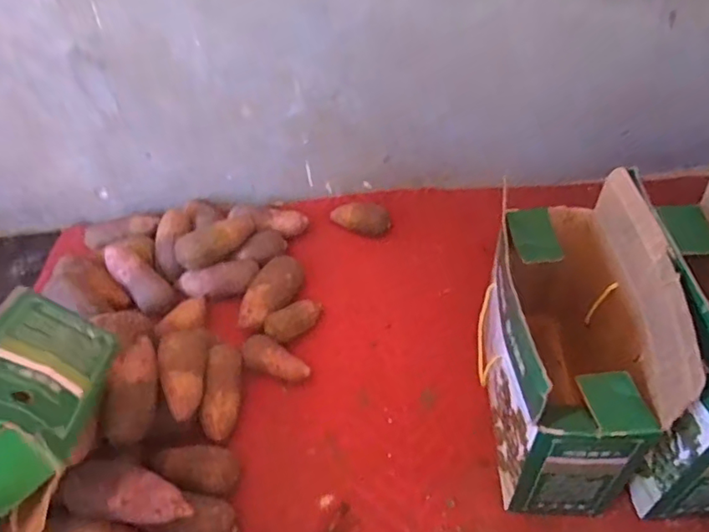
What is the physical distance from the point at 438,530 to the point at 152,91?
88.0 centimetres

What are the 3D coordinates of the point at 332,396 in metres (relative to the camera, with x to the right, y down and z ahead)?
(-0.037, 0.216, 0.917)

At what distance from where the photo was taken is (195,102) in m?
1.038

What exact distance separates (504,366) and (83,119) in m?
0.869

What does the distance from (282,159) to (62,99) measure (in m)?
0.413

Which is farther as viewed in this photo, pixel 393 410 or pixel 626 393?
pixel 393 410

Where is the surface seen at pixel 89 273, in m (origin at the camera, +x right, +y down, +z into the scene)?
(-0.513, 0.014, 1.068)

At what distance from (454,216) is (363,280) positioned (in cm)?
24.6

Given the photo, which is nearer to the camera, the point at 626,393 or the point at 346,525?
the point at 626,393

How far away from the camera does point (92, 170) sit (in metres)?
1.114

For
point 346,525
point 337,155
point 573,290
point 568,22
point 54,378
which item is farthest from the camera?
point 337,155

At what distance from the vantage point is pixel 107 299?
101.8 cm

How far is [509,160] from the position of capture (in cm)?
115.0

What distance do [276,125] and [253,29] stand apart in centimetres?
18.4

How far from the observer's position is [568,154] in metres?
1.150

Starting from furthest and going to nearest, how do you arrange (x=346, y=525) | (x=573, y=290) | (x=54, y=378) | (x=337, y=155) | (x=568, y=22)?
1. (x=337, y=155)
2. (x=568, y=22)
3. (x=573, y=290)
4. (x=346, y=525)
5. (x=54, y=378)

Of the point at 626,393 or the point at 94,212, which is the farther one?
the point at 94,212

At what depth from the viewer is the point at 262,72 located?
101.1cm

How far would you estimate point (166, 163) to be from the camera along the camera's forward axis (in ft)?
3.670

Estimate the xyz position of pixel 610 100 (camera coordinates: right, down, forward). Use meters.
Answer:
(0.498, -0.321, 1.074)

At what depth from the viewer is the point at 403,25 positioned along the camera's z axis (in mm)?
932

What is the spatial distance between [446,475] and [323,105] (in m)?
0.688

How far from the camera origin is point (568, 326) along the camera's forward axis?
89.7cm
